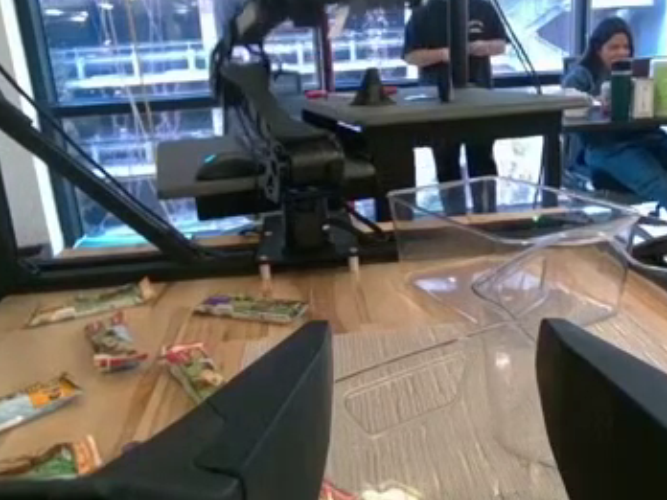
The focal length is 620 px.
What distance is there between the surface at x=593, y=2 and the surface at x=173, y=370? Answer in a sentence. The real-world distance between the surface at x=593, y=2 and the surface at x=173, y=370 is approximately 140.9 inches.
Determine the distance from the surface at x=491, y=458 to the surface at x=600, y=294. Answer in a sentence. The 3D distance between the surface at x=491, y=458 and the surface at x=600, y=294 comes to 9.7 inches.
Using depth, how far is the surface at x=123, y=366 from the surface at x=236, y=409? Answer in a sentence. The segment joining the surface at x=123, y=366 and the surface at x=236, y=409 has a length of 20.3 inches.
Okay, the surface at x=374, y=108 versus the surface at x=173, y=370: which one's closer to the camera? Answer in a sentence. Comparing how far the surface at x=374, y=108 and the surface at x=173, y=370 are from the camera, the nearer is the surface at x=173, y=370.
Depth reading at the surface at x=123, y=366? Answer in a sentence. The surface at x=123, y=366 appears at a camera distance of 21.9 inches.
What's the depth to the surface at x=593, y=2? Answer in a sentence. The photo places the surface at x=593, y=2 at a depth of 132.8 inches.
